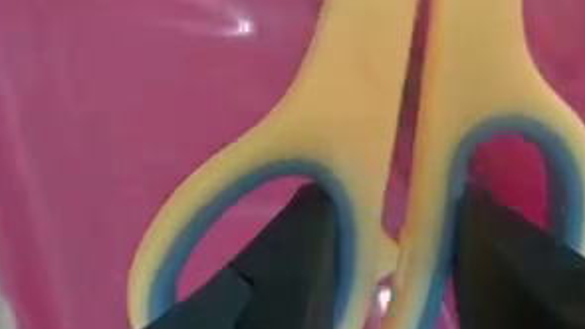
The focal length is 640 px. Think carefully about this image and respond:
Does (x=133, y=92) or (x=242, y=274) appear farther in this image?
(x=133, y=92)

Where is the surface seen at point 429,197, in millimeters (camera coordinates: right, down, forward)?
(22, 5, 101)

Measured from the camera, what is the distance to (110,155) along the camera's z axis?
0.23m

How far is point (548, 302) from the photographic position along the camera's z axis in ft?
0.22

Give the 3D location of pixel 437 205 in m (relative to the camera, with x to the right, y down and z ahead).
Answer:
(0.023, 0.006, 0.101)

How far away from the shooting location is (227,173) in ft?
0.33

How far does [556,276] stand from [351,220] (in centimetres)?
3.6

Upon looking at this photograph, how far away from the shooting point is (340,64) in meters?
0.10

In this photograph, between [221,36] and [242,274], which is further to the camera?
[221,36]

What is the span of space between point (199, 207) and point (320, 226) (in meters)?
0.02

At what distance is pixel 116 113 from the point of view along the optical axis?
23.0 centimetres

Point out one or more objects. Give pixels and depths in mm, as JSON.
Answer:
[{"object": "yellow-handled scissors", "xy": [393, 139], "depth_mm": 99}]

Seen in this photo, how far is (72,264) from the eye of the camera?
8.62 inches

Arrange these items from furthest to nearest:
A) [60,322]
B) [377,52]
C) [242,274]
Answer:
[60,322], [377,52], [242,274]

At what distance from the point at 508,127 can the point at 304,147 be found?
0.106 feet

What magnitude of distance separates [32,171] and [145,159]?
41mm

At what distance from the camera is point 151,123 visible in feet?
0.74

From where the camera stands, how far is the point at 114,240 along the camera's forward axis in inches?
8.58
